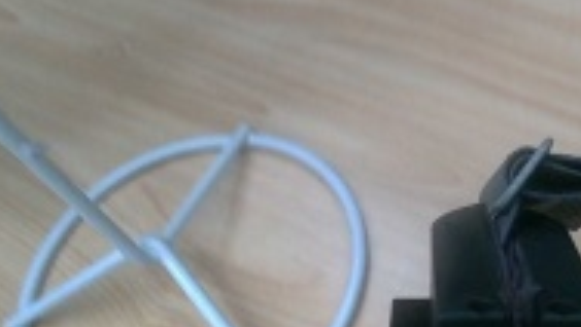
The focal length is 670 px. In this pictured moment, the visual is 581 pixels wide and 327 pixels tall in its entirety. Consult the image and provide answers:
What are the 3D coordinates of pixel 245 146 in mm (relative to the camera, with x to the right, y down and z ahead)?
(-18, -7, 302)

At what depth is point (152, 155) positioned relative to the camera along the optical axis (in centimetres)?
31.1

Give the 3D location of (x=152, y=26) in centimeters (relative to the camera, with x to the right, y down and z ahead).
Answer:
(-6.8, -7.0, 37.5)

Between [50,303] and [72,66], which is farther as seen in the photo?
[72,66]

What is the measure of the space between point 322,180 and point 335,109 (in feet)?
0.128

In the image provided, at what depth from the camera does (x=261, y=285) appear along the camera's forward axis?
0.842 feet

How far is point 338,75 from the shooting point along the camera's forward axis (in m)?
0.315

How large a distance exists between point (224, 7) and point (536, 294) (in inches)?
12.27

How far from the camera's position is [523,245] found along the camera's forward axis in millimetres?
96

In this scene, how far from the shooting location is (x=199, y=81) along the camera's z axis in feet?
1.110

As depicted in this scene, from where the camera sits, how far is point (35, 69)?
1.245 feet

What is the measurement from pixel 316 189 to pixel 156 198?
70mm

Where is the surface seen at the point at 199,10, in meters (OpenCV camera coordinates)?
(-0.044, -0.078, 0.373)

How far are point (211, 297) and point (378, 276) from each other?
64mm

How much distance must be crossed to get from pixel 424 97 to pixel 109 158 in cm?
14.3

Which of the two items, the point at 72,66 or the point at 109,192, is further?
the point at 72,66

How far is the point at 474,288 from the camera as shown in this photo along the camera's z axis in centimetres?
8.2

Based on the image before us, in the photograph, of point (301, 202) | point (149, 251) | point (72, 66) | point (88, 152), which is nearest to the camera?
point (149, 251)

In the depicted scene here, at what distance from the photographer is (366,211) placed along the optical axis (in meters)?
0.263

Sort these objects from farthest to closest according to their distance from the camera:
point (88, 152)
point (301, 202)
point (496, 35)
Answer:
point (88, 152) > point (496, 35) > point (301, 202)

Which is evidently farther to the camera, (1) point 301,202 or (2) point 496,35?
(2) point 496,35

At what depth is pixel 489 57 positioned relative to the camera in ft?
0.968

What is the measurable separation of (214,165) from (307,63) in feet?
0.223
